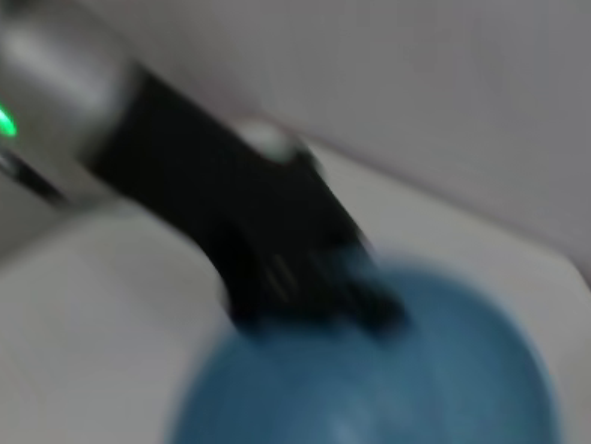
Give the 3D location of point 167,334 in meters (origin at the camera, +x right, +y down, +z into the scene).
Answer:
(-0.090, 0.079, 0.644)

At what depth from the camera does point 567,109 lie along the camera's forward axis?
1.674ft

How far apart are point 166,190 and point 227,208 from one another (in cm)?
2.5

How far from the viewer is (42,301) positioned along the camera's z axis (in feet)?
2.352

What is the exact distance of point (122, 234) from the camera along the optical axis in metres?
0.763

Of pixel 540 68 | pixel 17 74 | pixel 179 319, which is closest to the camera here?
pixel 17 74

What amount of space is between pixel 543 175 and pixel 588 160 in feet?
0.145

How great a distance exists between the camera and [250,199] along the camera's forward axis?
350 millimetres

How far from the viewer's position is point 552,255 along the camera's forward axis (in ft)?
1.970

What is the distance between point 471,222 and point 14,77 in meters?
0.402

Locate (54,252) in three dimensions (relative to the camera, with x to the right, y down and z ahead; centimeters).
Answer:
(-20.4, 2.5, 76.9)

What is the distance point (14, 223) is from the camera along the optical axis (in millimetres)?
1180

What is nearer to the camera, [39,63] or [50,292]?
[39,63]

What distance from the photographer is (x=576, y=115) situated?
0.508m

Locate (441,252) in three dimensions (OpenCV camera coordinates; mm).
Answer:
(101, 21, 633)

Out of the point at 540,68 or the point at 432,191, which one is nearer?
the point at 540,68

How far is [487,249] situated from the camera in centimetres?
62.3

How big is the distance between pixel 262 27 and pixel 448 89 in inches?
7.60

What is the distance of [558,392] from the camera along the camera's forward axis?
0.517m

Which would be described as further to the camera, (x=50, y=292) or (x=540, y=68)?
(x=50, y=292)

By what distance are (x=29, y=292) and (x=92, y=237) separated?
72 millimetres

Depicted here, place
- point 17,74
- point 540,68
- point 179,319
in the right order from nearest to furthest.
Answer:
1. point 17,74
2. point 540,68
3. point 179,319

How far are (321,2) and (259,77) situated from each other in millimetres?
145
